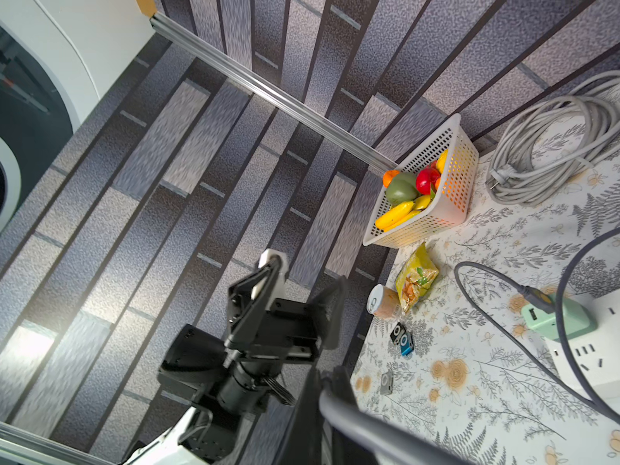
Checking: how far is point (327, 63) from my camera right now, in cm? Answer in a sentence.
The distance from the camera to point (327, 63) is 66.6cm.
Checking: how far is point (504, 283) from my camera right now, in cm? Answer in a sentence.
The distance from the camera to point (504, 283) is 40.3cm.
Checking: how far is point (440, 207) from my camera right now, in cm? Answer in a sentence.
The distance from the camera to point (440, 207) is 53.2cm.
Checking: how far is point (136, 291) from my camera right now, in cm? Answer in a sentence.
The distance from the camera to point (136, 291) is 71.2cm.
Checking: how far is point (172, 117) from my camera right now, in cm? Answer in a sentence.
The distance from the camera to point (172, 117) is 78.8cm.
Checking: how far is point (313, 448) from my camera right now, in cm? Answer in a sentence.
The distance from the camera to point (313, 448) is 6.2cm.
